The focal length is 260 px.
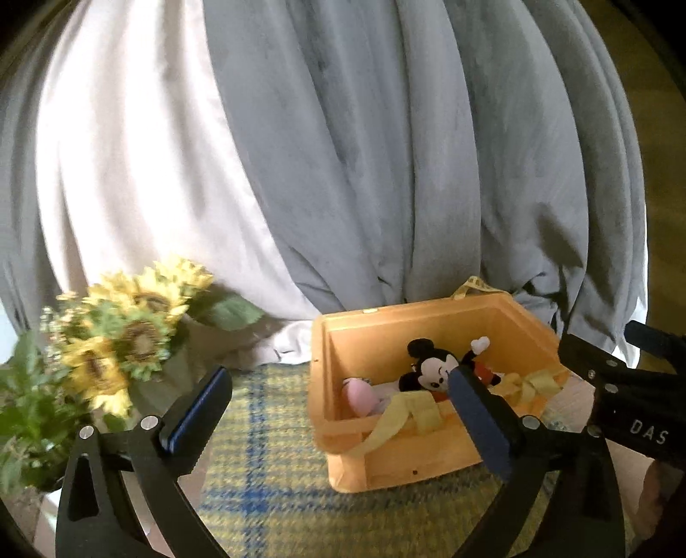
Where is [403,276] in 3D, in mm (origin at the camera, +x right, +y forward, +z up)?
(100, 403, 25)

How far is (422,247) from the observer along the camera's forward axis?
0.357m

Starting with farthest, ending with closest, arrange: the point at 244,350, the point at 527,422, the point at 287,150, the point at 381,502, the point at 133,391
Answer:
1. the point at 244,350
2. the point at 287,150
3. the point at 381,502
4. the point at 133,391
5. the point at 527,422

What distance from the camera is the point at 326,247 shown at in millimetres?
360

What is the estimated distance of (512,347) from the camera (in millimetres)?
306

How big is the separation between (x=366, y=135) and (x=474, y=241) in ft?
0.714

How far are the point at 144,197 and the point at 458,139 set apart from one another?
0.458 meters

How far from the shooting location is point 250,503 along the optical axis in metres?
0.227

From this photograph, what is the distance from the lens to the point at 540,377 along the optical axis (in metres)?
0.175

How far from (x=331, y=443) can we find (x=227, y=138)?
0.424 meters

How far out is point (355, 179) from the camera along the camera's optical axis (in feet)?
1.054

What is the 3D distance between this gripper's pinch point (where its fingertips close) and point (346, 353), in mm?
236

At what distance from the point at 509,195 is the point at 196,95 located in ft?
1.666

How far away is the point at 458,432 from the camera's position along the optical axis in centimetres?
21.8

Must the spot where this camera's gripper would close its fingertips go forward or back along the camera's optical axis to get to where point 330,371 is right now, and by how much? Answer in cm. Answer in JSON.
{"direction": "forward", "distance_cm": 13.9}

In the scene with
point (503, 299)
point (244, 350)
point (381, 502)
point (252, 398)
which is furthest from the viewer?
point (244, 350)

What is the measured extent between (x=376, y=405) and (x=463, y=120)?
0.391 m

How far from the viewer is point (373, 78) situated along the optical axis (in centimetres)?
26.1

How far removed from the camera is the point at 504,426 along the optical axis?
6.2 cm

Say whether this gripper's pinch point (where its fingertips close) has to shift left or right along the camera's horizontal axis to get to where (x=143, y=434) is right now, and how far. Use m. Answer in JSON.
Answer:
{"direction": "left", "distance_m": 0.060}

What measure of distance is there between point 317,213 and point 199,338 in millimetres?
313

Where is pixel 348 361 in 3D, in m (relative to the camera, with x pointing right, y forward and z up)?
(0.014, 0.366, -0.098)

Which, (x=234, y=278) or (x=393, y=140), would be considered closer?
(x=393, y=140)

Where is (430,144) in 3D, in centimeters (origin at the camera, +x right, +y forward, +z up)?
(11.6, 28.3, 18.8)

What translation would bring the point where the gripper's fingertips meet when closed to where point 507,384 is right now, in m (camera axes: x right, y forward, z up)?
(0.152, 0.061, -0.049)

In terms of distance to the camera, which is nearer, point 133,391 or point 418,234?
point 133,391
